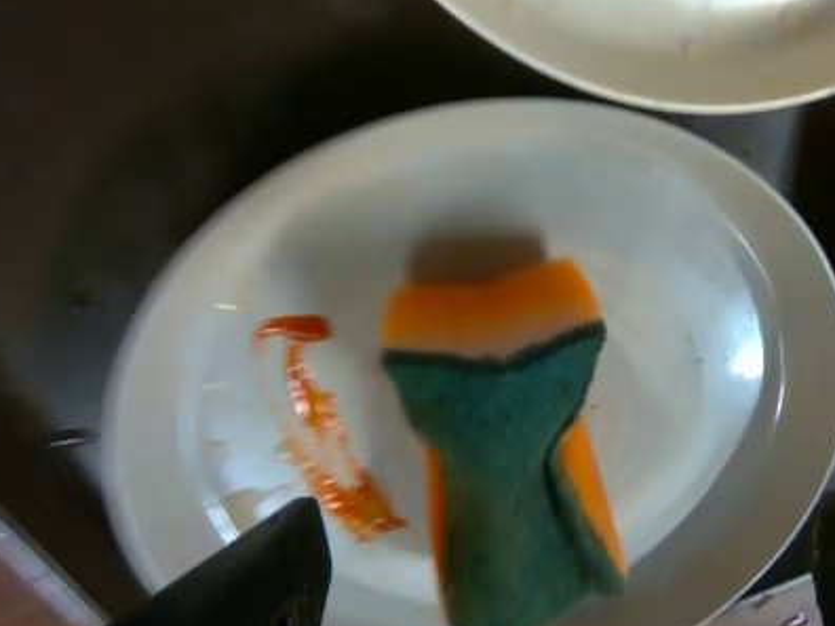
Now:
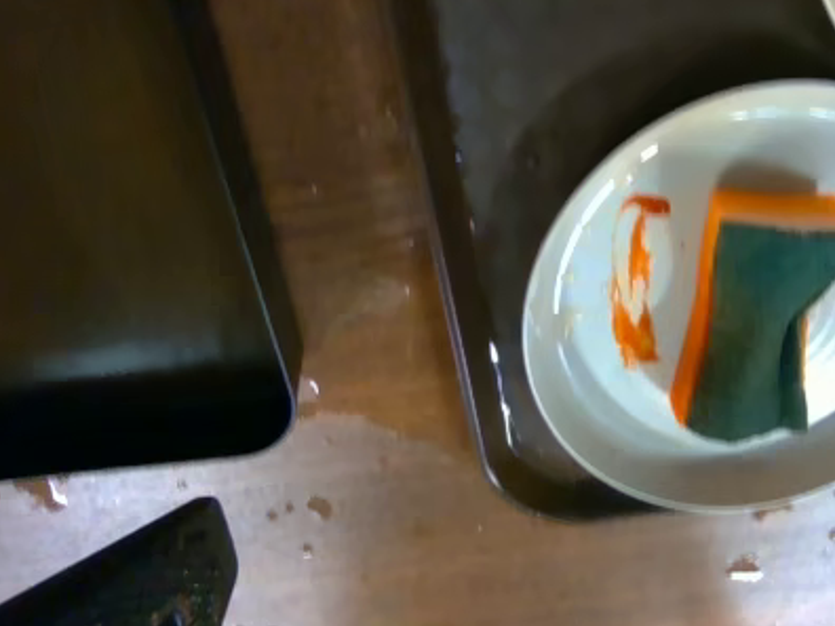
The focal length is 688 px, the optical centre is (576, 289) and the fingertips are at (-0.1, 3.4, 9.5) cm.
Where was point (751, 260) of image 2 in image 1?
[440, 412]
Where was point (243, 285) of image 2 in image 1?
out of view
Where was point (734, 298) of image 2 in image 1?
[447, 460]
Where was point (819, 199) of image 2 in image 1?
[545, 272]
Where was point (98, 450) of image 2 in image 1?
out of view
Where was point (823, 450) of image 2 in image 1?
[663, 590]
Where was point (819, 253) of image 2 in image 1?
[538, 378]
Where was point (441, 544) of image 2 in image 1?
out of view
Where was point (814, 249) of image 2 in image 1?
[527, 377]
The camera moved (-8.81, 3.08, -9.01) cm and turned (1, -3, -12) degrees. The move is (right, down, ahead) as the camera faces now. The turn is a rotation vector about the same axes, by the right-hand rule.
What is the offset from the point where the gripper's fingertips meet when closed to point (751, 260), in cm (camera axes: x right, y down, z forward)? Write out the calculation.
Same point in image 1: (440, 412)
Lens distortion: small
Corrected for the turn = (440, 412) rotated by (-1, 3, 12) degrees = (453, 396)
Disparity in x = 453 − 751 = -298 px
Pixels from centre = 453 − 576 = -123 px
Depth = (focal length × move right − pixels from centre × move ahead) / disparity = (688 × (-8.81) − (-123) × (-9.01)) / (-298) = (-6061.28 − 1108.23) / (-298) = -7169.51 / (-298) = 24.1 cm
Right of the camera = (x − centre x) × depth / focal length = (751 − 576) × 24.1 / 688 = 6.1 cm
Down from the camera = (y − centre y) × depth / focal length = (260 − 289) × 24.1 / 688 = -1.0 cm
Offset = (right, down, depth) − fingertips = (6.1, -1.0, 24.1) − (-0.1, 3.4, 9.5) = (6.2, -4.4, 14.6) cm
Is that point where the fingertips would close? no
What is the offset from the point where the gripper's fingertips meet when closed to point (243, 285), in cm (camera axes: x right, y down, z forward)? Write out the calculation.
Same point in image 1: out of view, so can't triangulate
Estimated depth ≈ 26.0 cm
Right of the camera = (x − centre x) × depth / focal length = (243 − 576) × 26.0 / 688 = -12.6 cm
Down from the camera = (y − centre y) × depth / focal length = (285 − 289) × 26.0 / 688 = -0.2 cm
Offset = (right, down, depth) − fingertips = (-12.6, -0.2, 26.0) − (-0.1, 3.4, 9.5) = (-12.5, -3.6, 16.5) cm
Is that point where the fingertips would close? no
